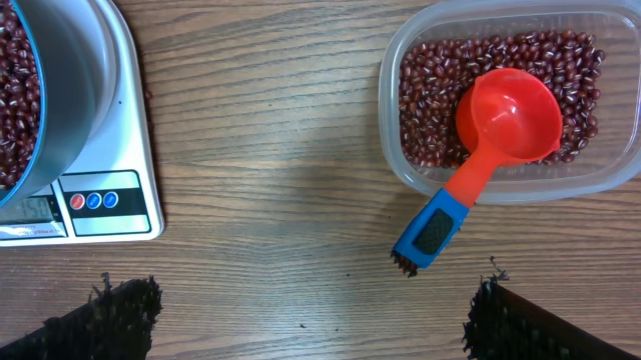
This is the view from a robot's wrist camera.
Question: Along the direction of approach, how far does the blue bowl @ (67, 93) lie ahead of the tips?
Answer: About 113 mm along the axis.

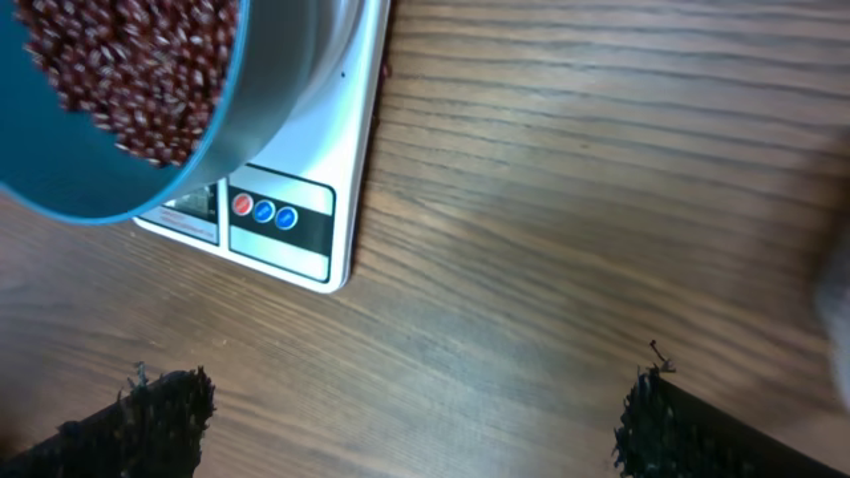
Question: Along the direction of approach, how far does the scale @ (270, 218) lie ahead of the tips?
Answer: About 142 mm along the axis.

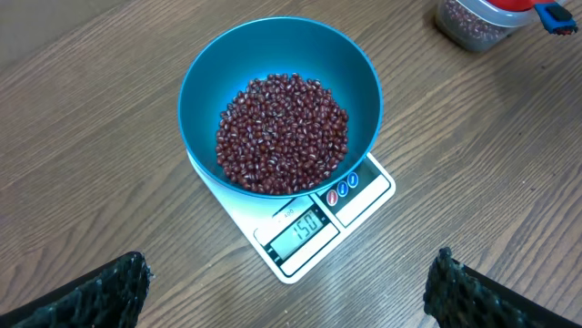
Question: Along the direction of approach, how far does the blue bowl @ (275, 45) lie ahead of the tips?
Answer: About 236 mm along the axis.

